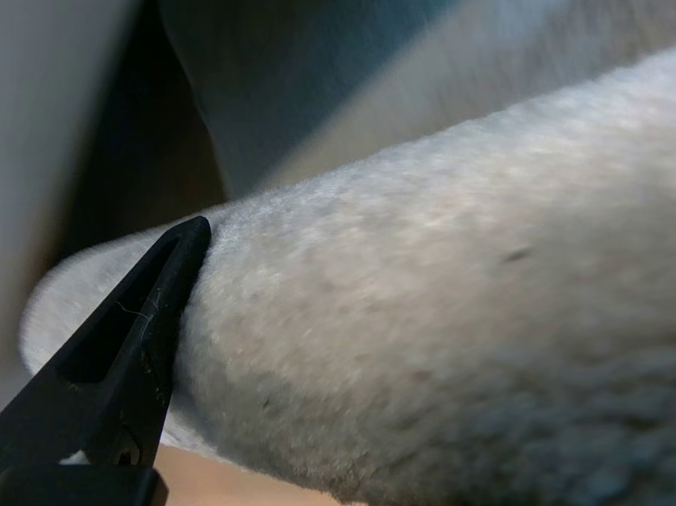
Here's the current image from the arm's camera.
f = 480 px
From where this photo was taken, how far away is the spot at pixel x=611, y=53?
(A) 9.8 cm
(B) 17.9 cm

B

What's the distance from my viewpoint to the spot at pixel x=414, y=36?
(A) 66.0 cm
(B) 107.0 cm
(C) 25.1 cm
(D) 40.7 cm

C

Estimate the distance from the camera to the spot at pixel x=212, y=186.
(A) 120.2 cm
(B) 43.3 cm
(C) 72.1 cm

B

the depth at the spot at pixel x=614, y=50?
(A) 3.8 cm
(B) 8.2 cm
(C) 38.6 cm
(D) 17.7 cm

D

